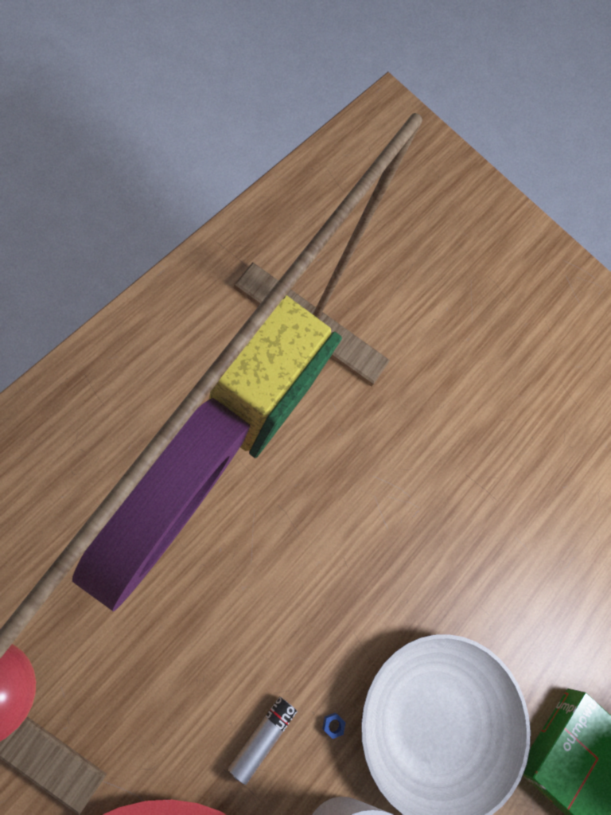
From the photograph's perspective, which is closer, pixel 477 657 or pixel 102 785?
pixel 102 785

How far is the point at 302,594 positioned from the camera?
1.862ft

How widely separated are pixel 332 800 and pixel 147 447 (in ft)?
1.265

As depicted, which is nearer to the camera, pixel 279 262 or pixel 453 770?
pixel 453 770

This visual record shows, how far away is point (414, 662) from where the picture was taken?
559mm

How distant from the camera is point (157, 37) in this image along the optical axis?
5.669 feet

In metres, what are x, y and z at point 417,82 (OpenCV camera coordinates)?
(0.310, -0.901, 1.849)

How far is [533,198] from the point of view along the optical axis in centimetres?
181.6

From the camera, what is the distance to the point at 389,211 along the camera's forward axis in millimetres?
688

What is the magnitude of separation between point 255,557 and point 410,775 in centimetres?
21.3

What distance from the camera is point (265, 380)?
1.049ft

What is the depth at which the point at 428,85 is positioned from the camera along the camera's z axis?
1853 mm

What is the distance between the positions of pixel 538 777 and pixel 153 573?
1.154 ft

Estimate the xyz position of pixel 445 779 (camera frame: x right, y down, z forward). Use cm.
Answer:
(11.4, 30.3, 54.3)

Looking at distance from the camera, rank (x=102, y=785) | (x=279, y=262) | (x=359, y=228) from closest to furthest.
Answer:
(x=359, y=228)
(x=102, y=785)
(x=279, y=262)

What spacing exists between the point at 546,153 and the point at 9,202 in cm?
141.8

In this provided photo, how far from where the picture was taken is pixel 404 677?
55.8 cm
